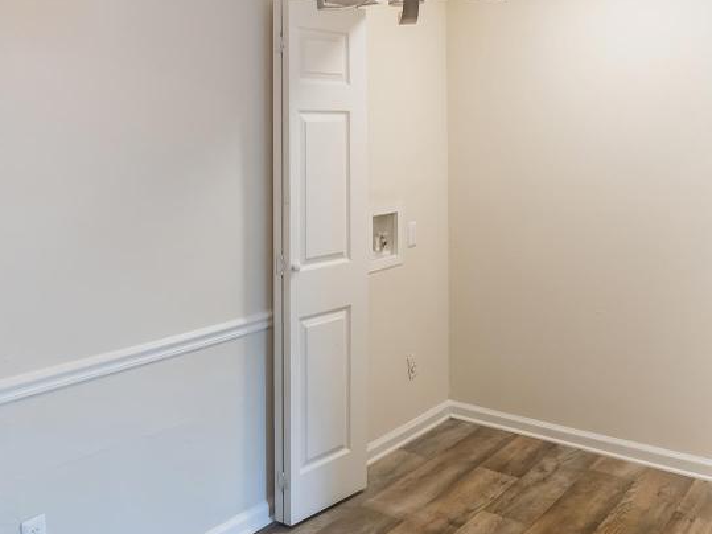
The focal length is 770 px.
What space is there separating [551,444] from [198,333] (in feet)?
7.16

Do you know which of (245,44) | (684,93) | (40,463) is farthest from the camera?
(684,93)

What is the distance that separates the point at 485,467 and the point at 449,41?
221 centimetres

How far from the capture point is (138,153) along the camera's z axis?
253cm

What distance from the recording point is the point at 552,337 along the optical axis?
4.21 m

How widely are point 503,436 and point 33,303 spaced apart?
2.79 m

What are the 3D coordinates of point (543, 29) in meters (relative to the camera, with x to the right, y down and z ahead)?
(0.94, -1.21, 3.98)

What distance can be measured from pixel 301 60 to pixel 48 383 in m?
1.55

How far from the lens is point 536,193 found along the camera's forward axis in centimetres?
414

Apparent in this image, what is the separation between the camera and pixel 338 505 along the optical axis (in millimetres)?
3453

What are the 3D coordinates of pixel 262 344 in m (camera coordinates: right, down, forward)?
(-0.39, 0.31, 3.16)

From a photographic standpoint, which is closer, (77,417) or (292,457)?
(77,417)

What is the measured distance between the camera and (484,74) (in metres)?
4.19

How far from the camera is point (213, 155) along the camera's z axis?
9.28ft

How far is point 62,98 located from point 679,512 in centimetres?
296

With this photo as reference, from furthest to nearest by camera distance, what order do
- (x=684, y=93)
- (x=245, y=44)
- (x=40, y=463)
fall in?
(x=684, y=93), (x=245, y=44), (x=40, y=463)

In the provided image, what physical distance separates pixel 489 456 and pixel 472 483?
1.12ft

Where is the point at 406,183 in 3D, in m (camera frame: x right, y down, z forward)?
(0.24, -0.44, 4.05)

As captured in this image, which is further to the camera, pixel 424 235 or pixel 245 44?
pixel 424 235

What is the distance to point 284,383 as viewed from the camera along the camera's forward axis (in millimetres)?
3137

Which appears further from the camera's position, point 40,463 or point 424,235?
point 424,235

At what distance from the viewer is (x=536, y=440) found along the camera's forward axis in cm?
427

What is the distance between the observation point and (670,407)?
12.9 feet
